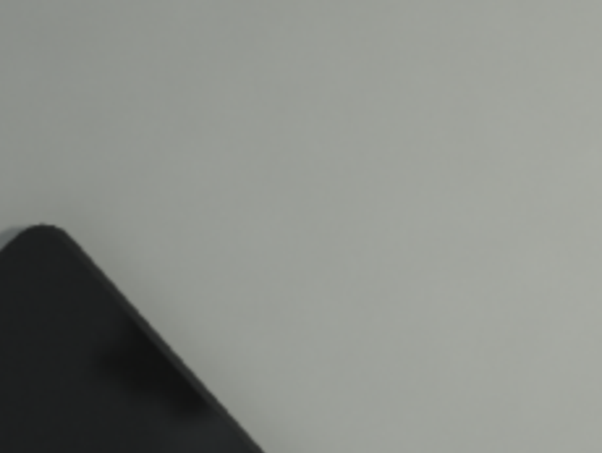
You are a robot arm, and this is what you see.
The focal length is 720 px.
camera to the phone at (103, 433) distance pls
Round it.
8 in
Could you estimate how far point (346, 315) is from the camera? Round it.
9 in
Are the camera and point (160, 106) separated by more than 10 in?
no
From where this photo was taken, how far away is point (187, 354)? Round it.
9 in
